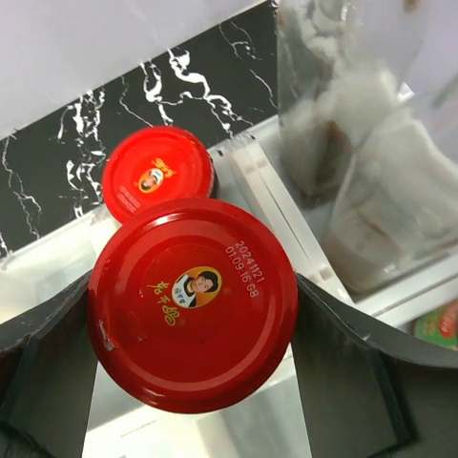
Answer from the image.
What distance is the red lid @ (x=193, y=293) from the camera at? A rough figure will do. Tell me briefly.
Maybe 11 cm.

narrower than 10 cm, the red lid @ (x=193, y=293)? True or false?
True

